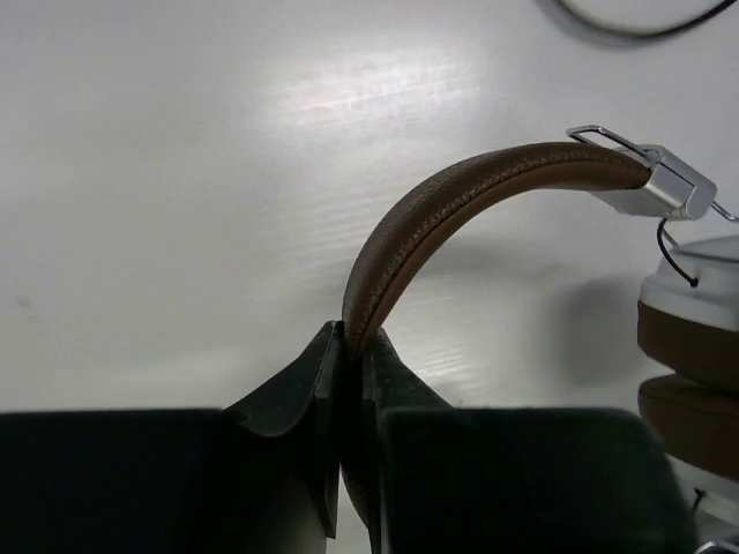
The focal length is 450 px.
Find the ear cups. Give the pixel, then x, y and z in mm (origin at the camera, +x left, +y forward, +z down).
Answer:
(693,346), at (-110, 154, 22)

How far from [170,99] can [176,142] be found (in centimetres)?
2.0

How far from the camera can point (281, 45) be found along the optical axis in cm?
21.9

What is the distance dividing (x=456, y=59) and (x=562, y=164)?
0.475ft

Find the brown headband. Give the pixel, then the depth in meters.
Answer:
[462,196], 0.115 meters

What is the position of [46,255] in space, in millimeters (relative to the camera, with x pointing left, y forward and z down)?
(151, 207, -13)

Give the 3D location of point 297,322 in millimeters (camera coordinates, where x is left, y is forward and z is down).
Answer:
(39, 231, 20)

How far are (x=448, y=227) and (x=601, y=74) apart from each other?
0.665 feet

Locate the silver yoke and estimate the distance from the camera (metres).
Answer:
(658, 185), 0.131 metres

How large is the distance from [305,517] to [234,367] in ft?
0.563

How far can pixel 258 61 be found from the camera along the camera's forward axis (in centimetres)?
21.8

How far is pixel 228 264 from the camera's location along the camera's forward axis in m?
0.222

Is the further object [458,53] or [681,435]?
[458,53]

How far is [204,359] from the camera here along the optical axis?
0.224 meters

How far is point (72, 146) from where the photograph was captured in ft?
0.674

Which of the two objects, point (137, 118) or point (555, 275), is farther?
point (555, 275)

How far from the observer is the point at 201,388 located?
0.224 m

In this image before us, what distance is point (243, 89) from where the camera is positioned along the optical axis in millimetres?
217

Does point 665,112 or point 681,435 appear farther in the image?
point 665,112

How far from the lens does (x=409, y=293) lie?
24.1cm
